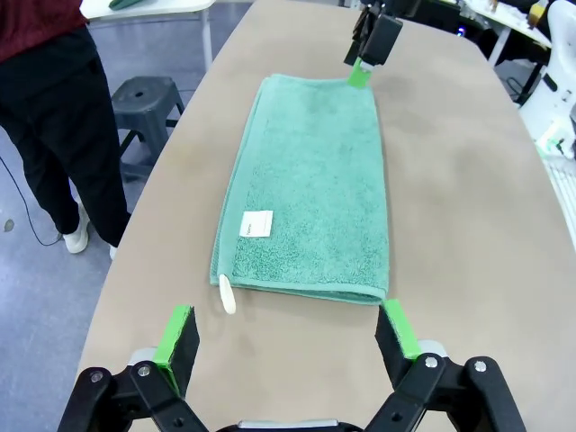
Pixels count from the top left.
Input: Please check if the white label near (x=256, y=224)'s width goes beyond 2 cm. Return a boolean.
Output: true
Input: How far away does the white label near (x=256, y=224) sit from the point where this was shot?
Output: 32.9 cm
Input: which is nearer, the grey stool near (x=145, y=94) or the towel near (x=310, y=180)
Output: the towel
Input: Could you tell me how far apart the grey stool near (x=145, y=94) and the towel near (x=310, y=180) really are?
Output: 112.0 cm
